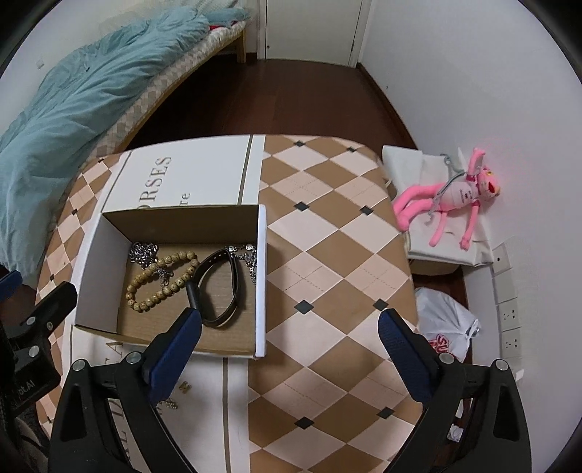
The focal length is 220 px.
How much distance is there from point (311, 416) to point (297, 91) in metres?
1.59

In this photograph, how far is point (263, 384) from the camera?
0.18 metres

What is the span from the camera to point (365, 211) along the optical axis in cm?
27.0

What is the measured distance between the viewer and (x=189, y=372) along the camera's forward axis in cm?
17.9

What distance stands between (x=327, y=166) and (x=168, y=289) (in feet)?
0.84

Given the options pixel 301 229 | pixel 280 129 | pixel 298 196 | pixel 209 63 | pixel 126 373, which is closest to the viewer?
pixel 126 373

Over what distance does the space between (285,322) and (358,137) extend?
3.662 ft

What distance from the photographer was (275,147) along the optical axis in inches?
12.23

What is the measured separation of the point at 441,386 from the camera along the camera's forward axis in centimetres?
4.9

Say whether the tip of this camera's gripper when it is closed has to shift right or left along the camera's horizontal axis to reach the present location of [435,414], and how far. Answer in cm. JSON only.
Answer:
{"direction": "right", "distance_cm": 3.9}

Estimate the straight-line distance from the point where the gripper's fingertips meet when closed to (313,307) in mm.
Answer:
93

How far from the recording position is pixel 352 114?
1.14 meters

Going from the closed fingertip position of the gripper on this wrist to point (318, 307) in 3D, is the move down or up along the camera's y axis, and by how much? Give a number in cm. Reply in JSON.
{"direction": "down", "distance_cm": 2.4}

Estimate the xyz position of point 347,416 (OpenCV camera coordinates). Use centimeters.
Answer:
(5.7, 16.5, 16.8)

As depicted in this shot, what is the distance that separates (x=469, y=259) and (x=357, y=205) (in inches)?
21.53

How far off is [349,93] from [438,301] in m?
1.45

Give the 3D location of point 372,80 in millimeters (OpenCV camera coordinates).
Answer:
(656, -1323, 1326)

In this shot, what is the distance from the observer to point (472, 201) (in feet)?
1.67

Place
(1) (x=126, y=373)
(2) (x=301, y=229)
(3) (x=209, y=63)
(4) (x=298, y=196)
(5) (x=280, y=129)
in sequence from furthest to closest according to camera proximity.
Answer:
(3) (x=209, y=63), (5) (x=280, y=129), (4) (x=298, y=196), (2) (x=301, y=229), (1) (x=126, y=373)

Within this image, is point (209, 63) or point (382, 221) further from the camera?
point (209, 63)

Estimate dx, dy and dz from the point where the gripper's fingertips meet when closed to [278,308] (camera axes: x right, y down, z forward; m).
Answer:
(-0.012, 0.023, 0.085)

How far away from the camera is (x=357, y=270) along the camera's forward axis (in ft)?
0.77

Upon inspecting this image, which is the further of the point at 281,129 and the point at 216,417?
the point at 281,129

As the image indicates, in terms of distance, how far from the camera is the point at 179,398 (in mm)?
165

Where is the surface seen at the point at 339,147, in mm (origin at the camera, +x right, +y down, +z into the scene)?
(78, -156, 321)

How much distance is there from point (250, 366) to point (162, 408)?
111 millimetres

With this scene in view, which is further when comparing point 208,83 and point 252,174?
point 208,83
